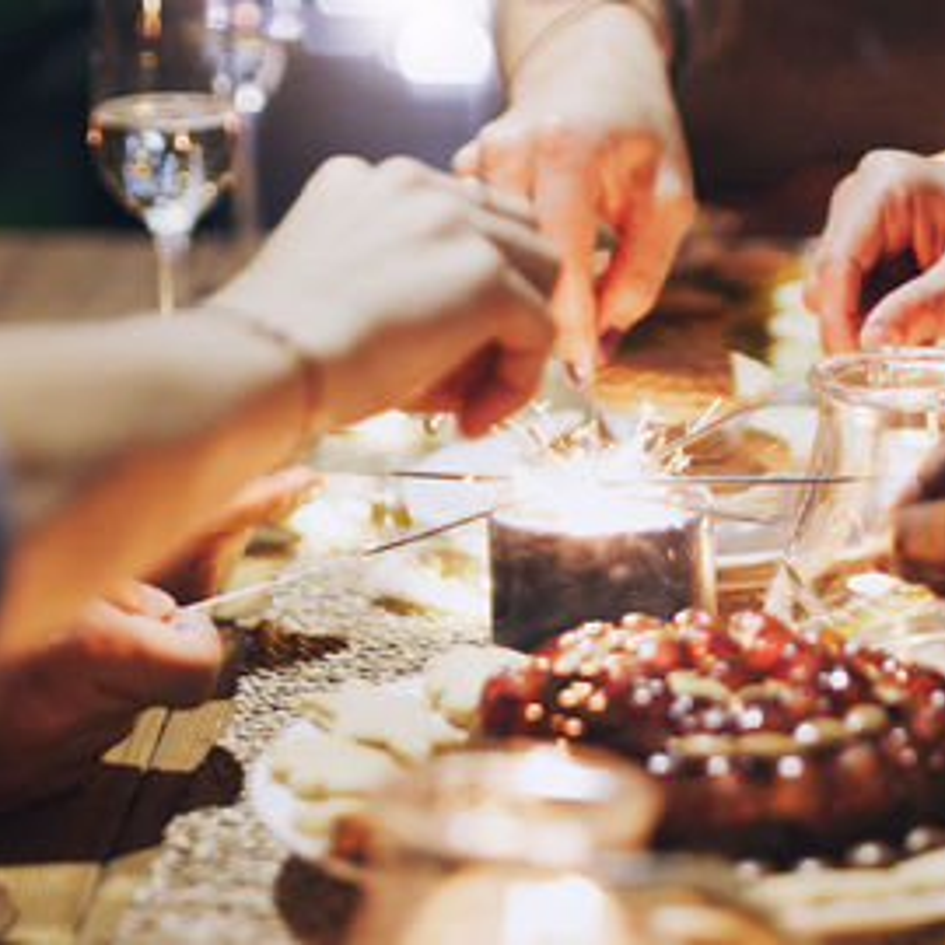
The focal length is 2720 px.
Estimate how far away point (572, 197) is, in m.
1.255
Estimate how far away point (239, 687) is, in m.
1.089
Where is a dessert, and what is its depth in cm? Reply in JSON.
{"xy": [750, 729], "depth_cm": 88.9}
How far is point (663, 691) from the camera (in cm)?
90.9
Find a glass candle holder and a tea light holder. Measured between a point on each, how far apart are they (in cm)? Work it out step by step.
Glass candle holder: at (869, 491), depth ≈ 105.4 cm
Tea light holder: at (596, 565), depth ≈ 106.2 cm
Difference in the image plane ≈ 11.0 cm
Depth difference = 106.2 − 105.4 = 0.8 cm
Distance = √(difference in the image plane² + depth difference²) = √(11.0² + 0.8²) = 11.0 cm
